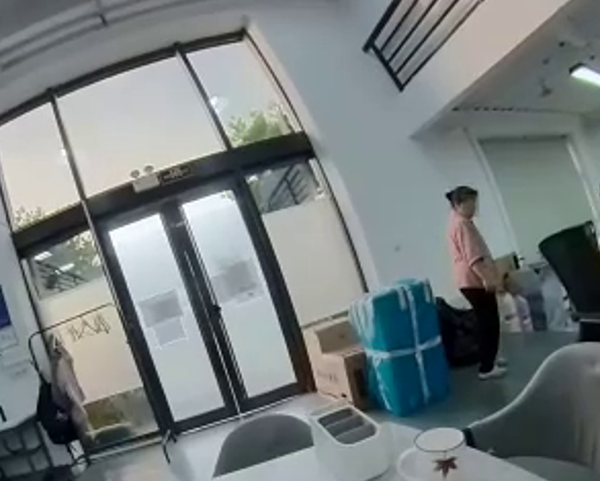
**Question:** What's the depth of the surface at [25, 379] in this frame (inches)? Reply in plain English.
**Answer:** Relative to the camera, the surface at [25, 379] sits at a depth of 71.1 inches.

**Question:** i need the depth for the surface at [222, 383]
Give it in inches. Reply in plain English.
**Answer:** In this image, the depth of the surface at [222, 383] is roughly 106.8 inches.

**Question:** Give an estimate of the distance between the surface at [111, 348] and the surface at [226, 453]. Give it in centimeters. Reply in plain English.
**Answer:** distance from the surface at [111, 348] to the surface at [226, 453] is roughly 234.4 centimeters

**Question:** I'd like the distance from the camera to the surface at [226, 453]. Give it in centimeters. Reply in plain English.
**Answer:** The surface at [226, 453] is at a depth of 70.5 centimeters.

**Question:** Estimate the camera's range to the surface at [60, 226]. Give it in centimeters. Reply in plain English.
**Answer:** The z-distance from the camera to the surface at [60, 226] is 254.0 centimeters.

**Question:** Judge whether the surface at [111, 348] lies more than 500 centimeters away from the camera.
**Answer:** no

